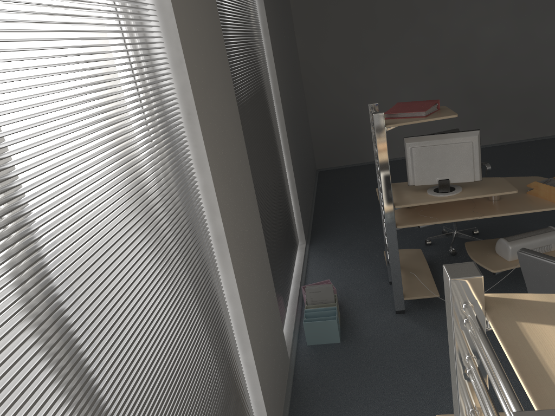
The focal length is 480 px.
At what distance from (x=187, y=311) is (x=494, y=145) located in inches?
279

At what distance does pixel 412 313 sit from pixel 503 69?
5.18 metres

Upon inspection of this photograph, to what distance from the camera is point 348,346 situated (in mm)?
3456

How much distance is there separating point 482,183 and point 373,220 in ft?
6.97

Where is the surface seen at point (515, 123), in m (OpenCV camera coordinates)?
(3.72, -1.32, 7.50)

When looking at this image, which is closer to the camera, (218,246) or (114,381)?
(114,381)

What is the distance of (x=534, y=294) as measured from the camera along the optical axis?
43.5 inches

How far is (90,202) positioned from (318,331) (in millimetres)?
2573

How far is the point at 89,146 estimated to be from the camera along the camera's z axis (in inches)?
50.8

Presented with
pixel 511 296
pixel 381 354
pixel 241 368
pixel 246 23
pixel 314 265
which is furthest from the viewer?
pixel 314 265

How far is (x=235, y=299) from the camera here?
2.30 m

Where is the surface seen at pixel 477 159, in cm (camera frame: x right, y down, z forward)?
(141, -34, 340)

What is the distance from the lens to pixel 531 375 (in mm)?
870

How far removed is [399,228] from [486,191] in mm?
655

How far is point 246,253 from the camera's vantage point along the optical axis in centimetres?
253

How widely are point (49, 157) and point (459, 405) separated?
114cm

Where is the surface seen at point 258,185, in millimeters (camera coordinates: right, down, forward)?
(-137, -160, 3430)

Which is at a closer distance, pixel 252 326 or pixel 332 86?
pixel 252 326

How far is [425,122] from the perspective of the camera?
766cm

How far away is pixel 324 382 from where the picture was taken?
124 inches

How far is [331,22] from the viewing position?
24.0ft

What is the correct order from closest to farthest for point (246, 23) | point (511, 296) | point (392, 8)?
point (511, 296) → point (246, 23) → point (392, 8)

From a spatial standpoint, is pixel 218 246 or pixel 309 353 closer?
pixel 218 246
